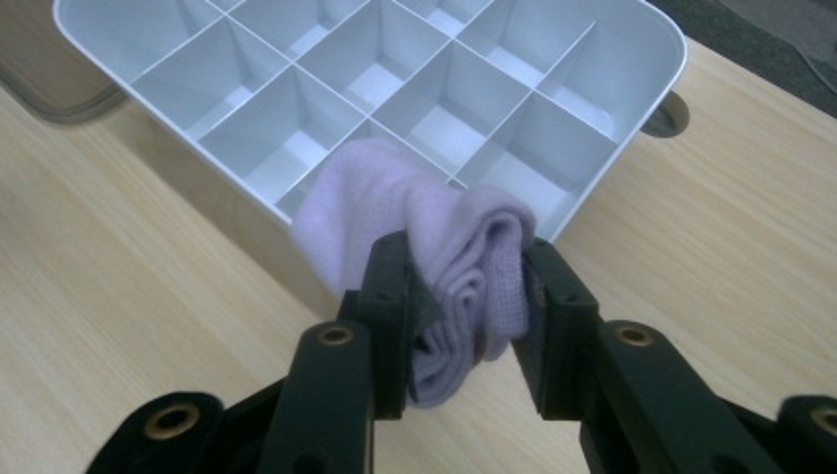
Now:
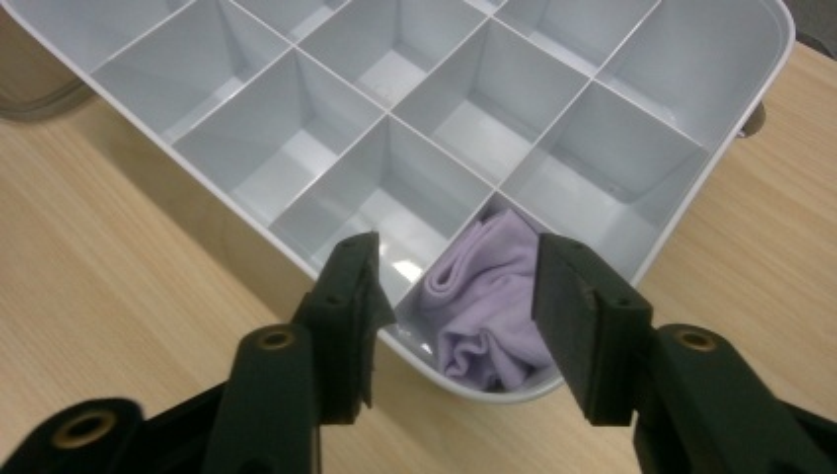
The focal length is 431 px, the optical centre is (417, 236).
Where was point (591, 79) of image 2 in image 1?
[532, 90]
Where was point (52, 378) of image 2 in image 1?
[97, 332]
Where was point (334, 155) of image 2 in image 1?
[325, 150]
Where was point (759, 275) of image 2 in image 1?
[675, 249]
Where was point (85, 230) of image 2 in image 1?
[120, 214]
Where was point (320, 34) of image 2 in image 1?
[315, 52]
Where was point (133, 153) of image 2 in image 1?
[157, 150]
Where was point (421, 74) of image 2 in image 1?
[398, 84]
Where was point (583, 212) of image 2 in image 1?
[532, 198]
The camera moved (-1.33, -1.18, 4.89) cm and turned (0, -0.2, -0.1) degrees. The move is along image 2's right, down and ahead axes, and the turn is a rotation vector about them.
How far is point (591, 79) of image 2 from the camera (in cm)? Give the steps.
Same point in image 1: (532, 90)
Lens distortion: small
With the camera's turn undone = (532, 90) rotated by (0, 0.2, 0.1) degrees = (534, 90)
Disparity in x = 534 − 591 = -57 px
Pixels from centre = 534 − 417 = 117 px
Depth = (focal length × move right − pixels from centre × move ahead) / disparity = (431 × (-1.33) − 117 × 4.89) / (-57) = (-573.23 − 572.13) / (-57) = -1145.36 / (-57) = 20.1 cm
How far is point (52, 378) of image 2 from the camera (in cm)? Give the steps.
Same point in image 1: (97, 332)
Lens distortion: small
With the camera's turn undone = (97, 332) rotated by (0, 0.2, 0.1) degrees = (99, 331)
Disparity in x = 99 − 52 = 47 px
Pixels from centre = 99 − 417 = -318 px
Depth = (focal length × move right − pixels from centre × move ahead) / disparity = (431 × (-1.33) − (-318) × 4.89) / 47 = (-573.23 − (-1555.02)) / 47 = 981.79 / 47 = 20.9 cm
